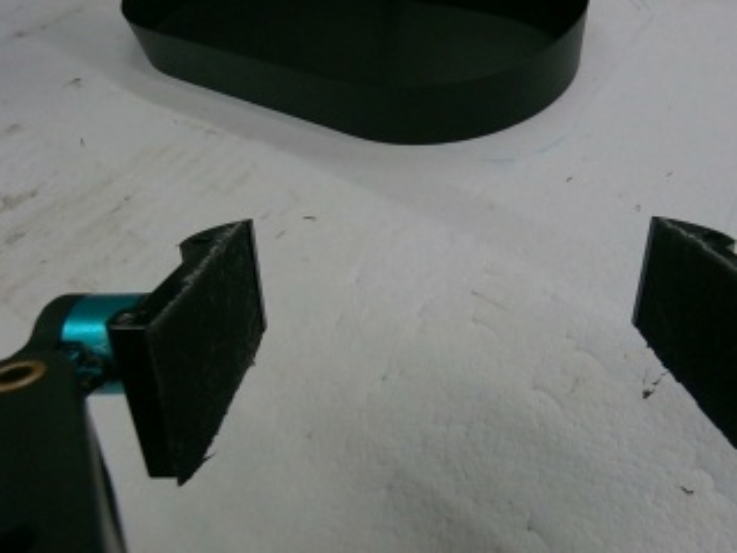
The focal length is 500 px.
Input: How far is the counter near [498, 459] from where the picture was taken? I need it in metres. No need to be exact.
Output: I'd estimate 0.13m.
Input: Can you tell how much farther the camera is from the spot at pixel [219, 203] than from the spot at pixel [169, 337]? I need it in metres. No need to be exact.
Output: Close to 0.15m.
Input: Roughly how far is the spot at pixel [169, 337] from the counter near [498, 459] in the actual scene? I need it in metres. No need to be exact.
Output: I get 0.09m.
Input: How far is the spot at pixel [424, 120] from me, looking through this camera? I need it in metres. No need to be exact.
Output: About 0.22m from the camera.
Input: If you measured from the camera, would the spot at pixel [461, 26] or the spot at pixel [593, 277] be closer?
Output: The nearer one is the spot at pixel [593, 277].
Input: In terms of distance from the camera, does the spot at pixel [500, 153] exceed the spot at pixel [583, 279]?
Output: yes
